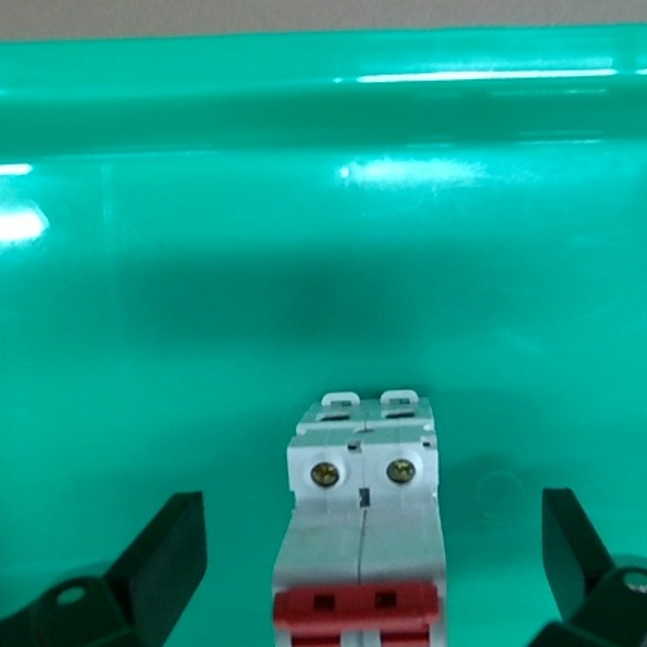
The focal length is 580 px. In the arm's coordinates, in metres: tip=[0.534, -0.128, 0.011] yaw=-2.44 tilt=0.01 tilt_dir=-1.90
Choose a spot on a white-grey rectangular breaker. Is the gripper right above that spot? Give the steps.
White-grey rectangular breaker: at (360, 529)
Going straight down, the gripper lands at: (373, 501)
Offset right in the image ≈ -0.001 m
Offset up in the image ≈ 0.008 m (measured parallel to the ground, though from here the point appears below the landing spot)
Image right, in the arm's axes = (cos(yaw), sin(yaw)) = (cos(-2.44), sin(-2.44)) = (-0.764, -0.645)
Image up, in the arm's axes = (-sin(yaw), cos(yaw)) = (0.645, -0.764)
Move = offset right * image right + offset up * image up = -0.001 * (-0.764, -0.645) + 0.008 * (0.645, -0.764) = (0.006, -0.005) m
Target = tip + move = (0.534, -0.128) + (0.006, -0.005) = (0.540, -0.133) m
Length of the move = sqrt(0.006^2 + (-0.005)^2) = 0.008 m
Lined up (within 0.02 m)? 0.008 < 0.02, so yes
